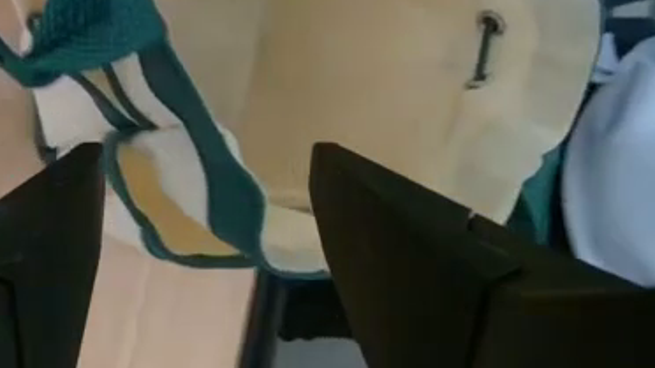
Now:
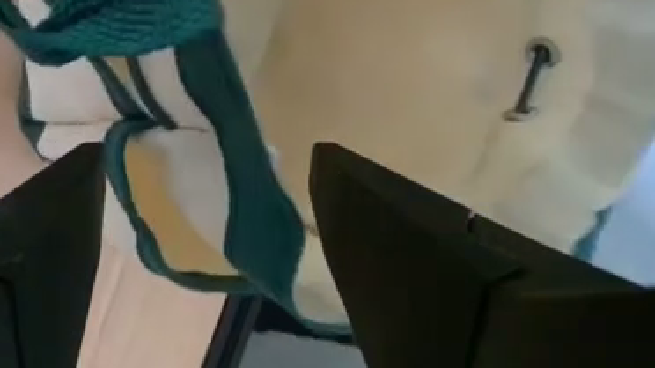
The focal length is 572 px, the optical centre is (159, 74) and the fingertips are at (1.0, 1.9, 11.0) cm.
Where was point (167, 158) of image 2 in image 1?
[154, 158]
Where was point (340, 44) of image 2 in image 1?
[321, 43]
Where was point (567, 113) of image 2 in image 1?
[518, 74]
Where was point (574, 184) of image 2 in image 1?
[531, 135]
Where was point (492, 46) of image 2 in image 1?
[446, 25]
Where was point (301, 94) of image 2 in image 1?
[291, 91]
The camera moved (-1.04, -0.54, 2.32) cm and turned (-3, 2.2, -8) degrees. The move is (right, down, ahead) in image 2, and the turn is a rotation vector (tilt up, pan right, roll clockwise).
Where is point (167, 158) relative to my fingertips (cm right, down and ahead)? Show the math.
Match in image 1: (154, 158)
Lens distortion: small
Corrected for the turn = (154, 158) rotated by (3, -2.2, 8) degrees = (123, 125)
Parallax in x = 123 - 167 = -44 px
Pixels from centre = 123 - 159 = -36 px
Depth = (focal length * move right - pixels from centre * move ahead) / parallax = (572 * (-1.04) - (-36) * 2.32) / (-44) = (-594.88 - (-83.52)) / (-44) = -511.36 / (-44) = 11.6 cm
Right of the camera = (x - centre x) * depth / focal length = (167 - 159) * 11.6 / 572 = 0.2 cm
Down from the camera = (y - centre y) * depth / focal length = (158 - 74) * 11.6 / 572 = 1.7 cm
Offset = (right, down, depth) - fingertips = (0.2, 1.7, 11.6) - (1.0, 1.9, 11.0) = (-0.8, -0.2, 0.6) cm
Between the fingers? maybe
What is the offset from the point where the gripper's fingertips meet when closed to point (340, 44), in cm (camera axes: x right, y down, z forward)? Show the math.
Match in image 1: (321, 43)
Lens distortion: small
Corrected for the turn = (321, 43) rotated by (3, -2.2, 8) degrees = (303, 35)
Parallax in x = 303 - 340 = -37 px
Pixels from centre = 303 - 159 = 144 px
Depth = (focal length * move right - pixels from centre * move ahead) / parallax = (572 * (-1.04) - 144 * 2.32) / (-37) = (-594.88 - 334.08) / (-37) = -928.96 / (-37) = 25.1 cm
Right of the camera = (x - centre x) * depth / focal length = (340 - 159) * 25.1 / 572 = 7.9 cm
Down from the camera = (y - centre y) * depth / focal length = (44 - 74) * 25.1 / 572 = -1.3 cm
Offset = (right, down, depth) - fingertips = (7.9, -1.3, 25.1) - (1.0, 1.9, 11.0) = (6.9, -3.2, 14.1) cm
Between the fingers? no
